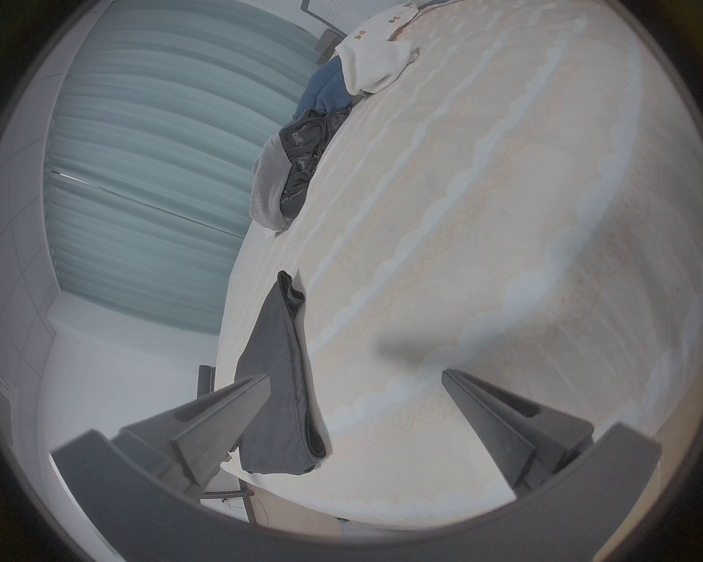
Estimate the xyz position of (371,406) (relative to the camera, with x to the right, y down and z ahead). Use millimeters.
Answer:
(14, 86, 116)

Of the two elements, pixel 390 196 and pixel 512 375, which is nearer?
pixel 512 375

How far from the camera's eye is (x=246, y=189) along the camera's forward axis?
1306 millimetres

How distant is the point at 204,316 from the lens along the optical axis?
198.8 cm

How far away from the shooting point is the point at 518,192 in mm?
77

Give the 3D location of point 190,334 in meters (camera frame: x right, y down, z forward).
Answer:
(-2.139, 0.712, 2.006)

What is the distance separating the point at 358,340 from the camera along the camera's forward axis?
0.144 m

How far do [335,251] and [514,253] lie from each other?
164mm

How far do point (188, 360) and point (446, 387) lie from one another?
2835mm

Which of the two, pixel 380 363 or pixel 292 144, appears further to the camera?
pixel 292 144

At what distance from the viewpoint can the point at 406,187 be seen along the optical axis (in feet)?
0.477

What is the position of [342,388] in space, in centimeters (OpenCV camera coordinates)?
(-0.7, 8.6, 14.2)

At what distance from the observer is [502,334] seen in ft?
0.237

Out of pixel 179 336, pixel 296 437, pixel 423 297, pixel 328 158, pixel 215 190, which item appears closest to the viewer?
pixel 423 297

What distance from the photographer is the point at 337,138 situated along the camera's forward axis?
1.053 feet

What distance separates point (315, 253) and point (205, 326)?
8.874ft

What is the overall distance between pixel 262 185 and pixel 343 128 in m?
0.198

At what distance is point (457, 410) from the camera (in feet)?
0.250

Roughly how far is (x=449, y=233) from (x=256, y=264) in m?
0.568

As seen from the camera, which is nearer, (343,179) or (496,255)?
(496,255)

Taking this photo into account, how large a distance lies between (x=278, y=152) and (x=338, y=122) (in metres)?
0.146

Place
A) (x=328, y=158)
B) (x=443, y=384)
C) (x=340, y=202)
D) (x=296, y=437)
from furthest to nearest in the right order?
(x=328, y=158), (x=340, y=202), (x=296, y=437), (x=443, y=384)

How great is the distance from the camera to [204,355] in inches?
78.12
